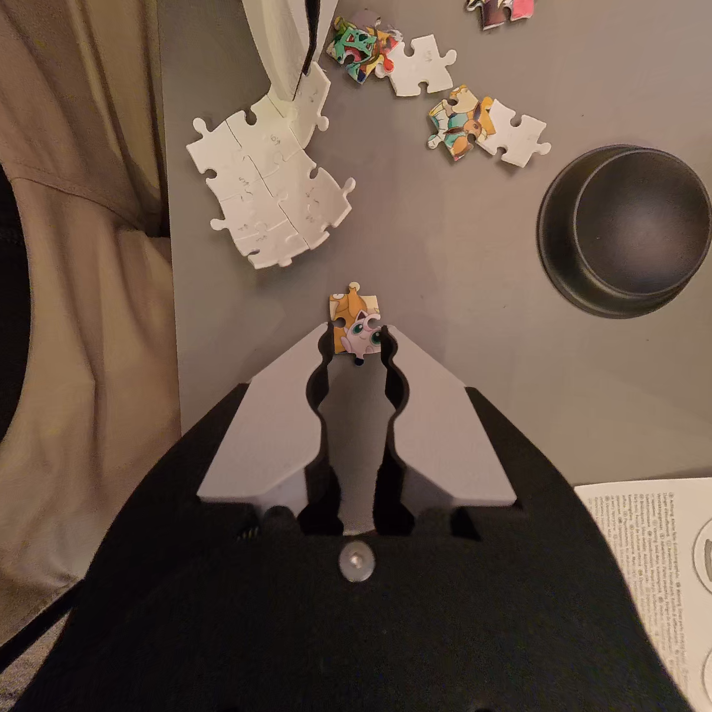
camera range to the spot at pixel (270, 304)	0.153 m
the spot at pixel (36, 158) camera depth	0.164 m
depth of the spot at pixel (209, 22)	0.148 m
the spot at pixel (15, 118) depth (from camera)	0.159 m
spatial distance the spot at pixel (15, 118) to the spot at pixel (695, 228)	0.357 m
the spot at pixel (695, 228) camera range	0.149 m
